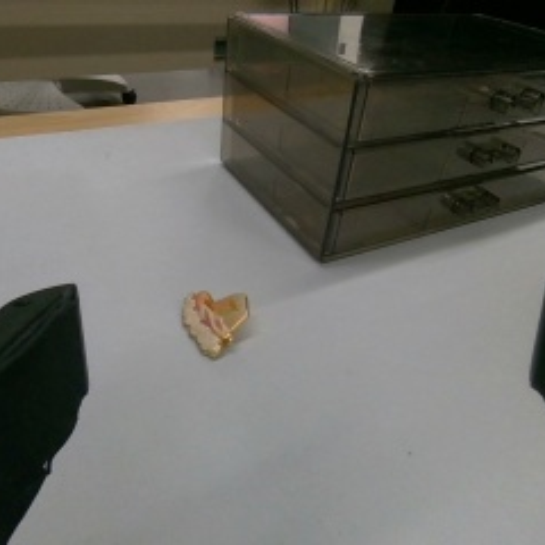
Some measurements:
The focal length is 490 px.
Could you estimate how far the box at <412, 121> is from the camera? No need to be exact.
Approximately 0.25 m.
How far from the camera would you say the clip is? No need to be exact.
That's 0.23 m.
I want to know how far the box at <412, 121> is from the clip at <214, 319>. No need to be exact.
I'd say 0.14 m.
